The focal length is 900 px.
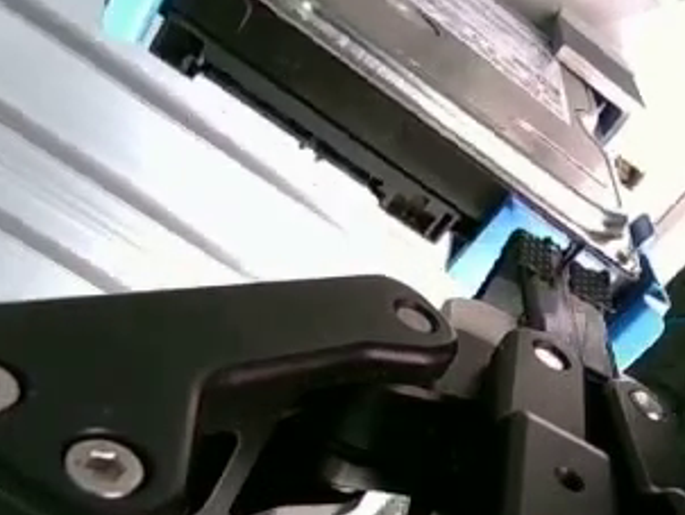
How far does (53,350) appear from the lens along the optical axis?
84 millimetres

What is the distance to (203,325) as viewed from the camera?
96 mm

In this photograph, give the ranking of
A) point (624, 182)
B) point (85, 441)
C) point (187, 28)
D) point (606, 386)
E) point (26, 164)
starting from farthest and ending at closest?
1. point (26, 164)
2. point (624, 182)
3. point (187, 28)
4. point (606, 386)
5. point (85, 441)

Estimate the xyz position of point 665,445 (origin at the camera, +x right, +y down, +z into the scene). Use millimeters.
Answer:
(42, 25, 112)

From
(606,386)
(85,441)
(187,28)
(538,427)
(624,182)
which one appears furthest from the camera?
(624,182)

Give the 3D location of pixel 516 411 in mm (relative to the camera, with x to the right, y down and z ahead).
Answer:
(19, 17, 99)

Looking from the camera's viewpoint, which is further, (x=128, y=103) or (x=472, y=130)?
(x=128, y=103)

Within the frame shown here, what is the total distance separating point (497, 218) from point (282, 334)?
0.078 m

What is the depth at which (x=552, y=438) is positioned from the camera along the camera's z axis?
0.096 m

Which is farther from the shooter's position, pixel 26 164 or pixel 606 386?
pixel 26 164

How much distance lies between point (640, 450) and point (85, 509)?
0.069 meters

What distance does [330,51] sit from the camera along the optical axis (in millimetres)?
163

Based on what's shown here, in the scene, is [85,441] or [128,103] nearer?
[85,441]

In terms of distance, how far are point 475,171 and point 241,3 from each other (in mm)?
49

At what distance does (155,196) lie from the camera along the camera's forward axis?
353 mm

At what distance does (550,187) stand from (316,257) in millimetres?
190

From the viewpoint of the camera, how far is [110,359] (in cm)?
8.6

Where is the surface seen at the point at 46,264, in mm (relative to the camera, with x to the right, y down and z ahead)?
(-113, 4, 373)

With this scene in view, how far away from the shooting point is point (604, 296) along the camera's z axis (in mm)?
159

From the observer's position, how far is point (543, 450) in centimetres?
9.2

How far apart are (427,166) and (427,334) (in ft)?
0.206

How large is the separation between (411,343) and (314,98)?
71 mm

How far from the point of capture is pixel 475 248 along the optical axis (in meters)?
0.171
